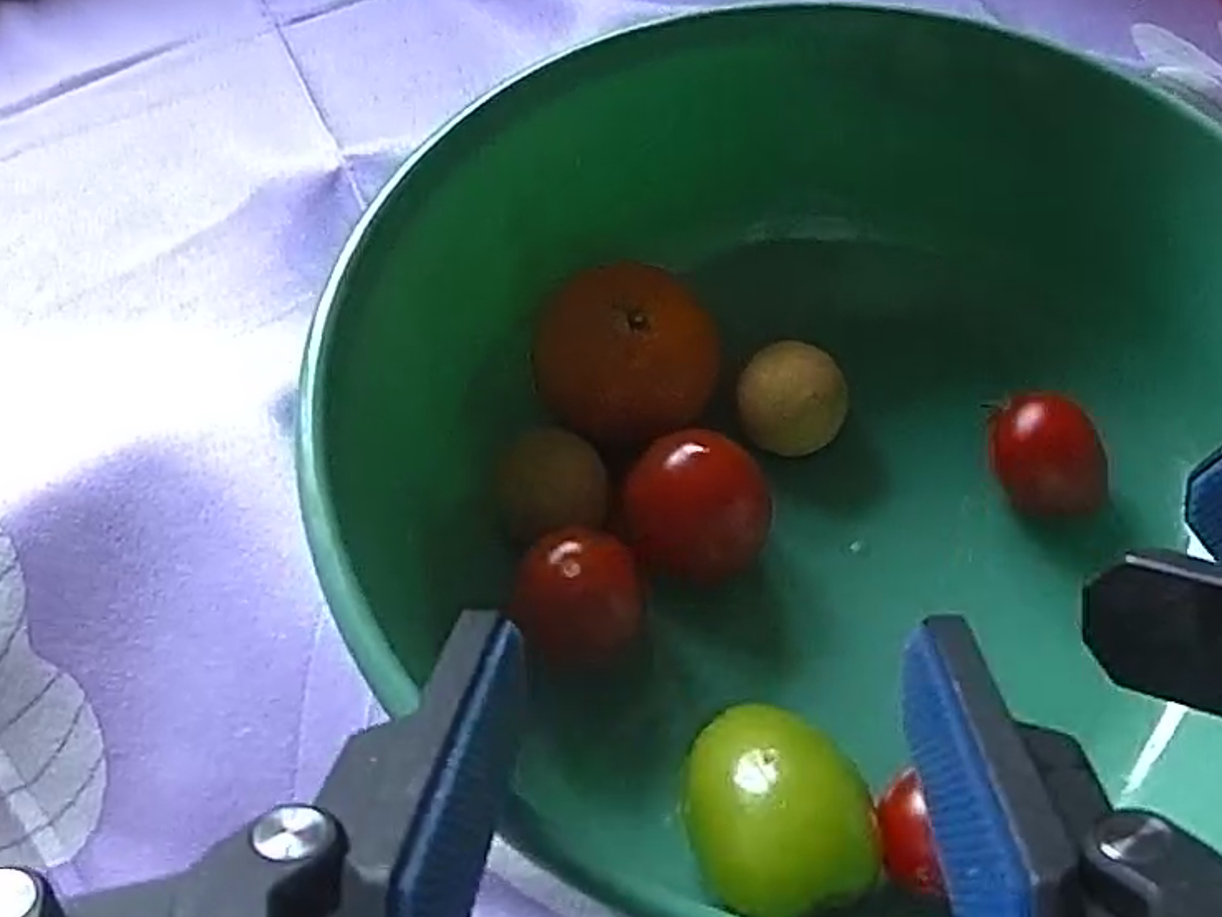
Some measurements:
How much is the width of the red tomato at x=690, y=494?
around 1in
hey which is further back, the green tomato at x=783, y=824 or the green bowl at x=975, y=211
the green bowl
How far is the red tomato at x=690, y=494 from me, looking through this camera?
around 8in
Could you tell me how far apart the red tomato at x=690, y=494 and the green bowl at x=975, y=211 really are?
around 4in
